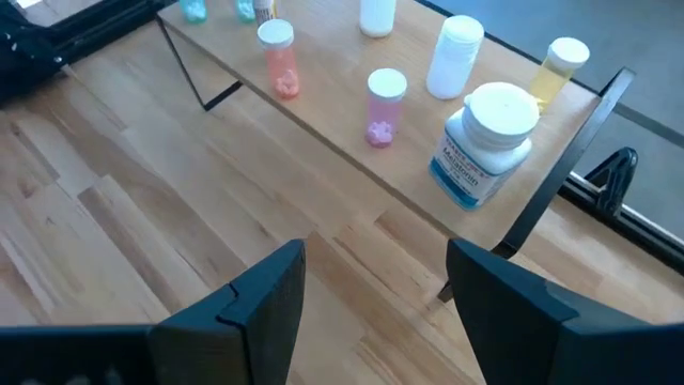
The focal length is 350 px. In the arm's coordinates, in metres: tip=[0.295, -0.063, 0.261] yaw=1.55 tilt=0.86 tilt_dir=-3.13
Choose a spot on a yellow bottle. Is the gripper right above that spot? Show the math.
Yellow bottle: pixel (561, 70)
Where the gripper would land: (369, 343)
Gap right in the image ≈ 0.145 m
Gap up in the image ≈ 0.167 m
Image right, in the arm's axes = (cos(yaw), sin(yaw)) = (cos(1.55), sin(1.55)) = (0.021, 1.000)
Image up, in the arm's axes = (-sin(yaw), cos(yaw)) = (-1.000, 0.021)
Move = gap right * image right + gap up * image up = 0.145 * (0.021, 1.000) + 0.167 * (-1.000, 0.021) = (-0.164, 0.149) m
Target = tip + move = (0.295, -0.063) + (-0.164, 0.149) = (0.131, 0.086) m
Distance to move = sqrt((-0.164)^2 + 0.149^2) = 0.222 m
Lined up (within 0.02 m)? 0.222 >= 0.02, so no
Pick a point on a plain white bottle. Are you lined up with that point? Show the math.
Plain white bottle: pixel (454, 56)
Where the gripper would land: (369, 343)
Gap right in the image ≈ 0.068 m
Gap up in the image ≈ 0.184 m
Image right, in the arm's axes = (cos(yaw), sin(yaw)) = (cos(1.55), sin(1.55)) = (0.021, 1.000)
Image up, in the arm's axes = (-sin(yaw), cos(yaw)) = (-1.000, 0.021)
Move = gap right * image right + gap up * image up = 0.068 * (0.021, 1.000) + 0.184 * (-1.000, 0.021) = (-0.183, 0.072) m
Target = tip + move = (0.295, -0.063) + (-0.183, 0.072) = (0.112, 0.009) m
Distance to move = sqrt((-0.183)^2 + 0.072^2) = 0.197 m
Lined up (within 0.02 m)? 0.197 >= 0.02, so no
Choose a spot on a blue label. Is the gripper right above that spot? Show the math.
Blue label: pixel (468, 174)
Where the gripper would land: (369, 343)
Gap right in the image ≈ 0.063 m
Gap up in the image ≈ 0.082 m
Image right, in the arm's axes = (cos(yaw), sin(yaw)) = (cos(1.55), sin(1.55)) = (0.021, 1.000)
Image up, in the arm's axes = (-sin(yaw), cos(yaw)) = (-1.000, 0.021)
Move = gap right * image right + gap up * image up = 0.063 * (0.021, 1.000) + 0.082 * (-1.000, 0.021) = (-0.081, 0.065) m
Target = tip + move = (0.295, -0.063) + (-0.081, 0.065) = (0.214, 0.002) m
Distance to move = sqrt((-0.081)^2 + 0.065^2) = 0.104 m
Lined up (within 0.02 m)? 0.104 >= 0.02, so no
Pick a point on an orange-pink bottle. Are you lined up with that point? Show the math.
Orange-pink bottle: pixel (277, 56)
Where the gripper would land: (369, 343)
Gap right in the image ≈ -0.069 m
Gap up in the image ≈ 0.183 m
Image right, in the arm's axes = (cos(yaw), sin(yaw)) = (cos(1.55), sin(1.55)) = (0.021, 1.000)
Image up, in the arm's axes = (-sin(yaw), cos(yaw)) = (-1.000, 0.021)
Move = gap right * image right + gap up * image up = -0.069 * (0.021, 1.000) + 0.183 * (-1.000, 0.021) = (-0.184, -0.065) m
Target = tip + move = (0.295, -0.063) + (-0.184, -0.065) = (0.111, -0.128) m
Distance to move = sqrt((-0.184)^2 + (-0.065)^2) = 0.195 m
Lined up (within 0.02 m)? 0.195 >= 0.02, so no
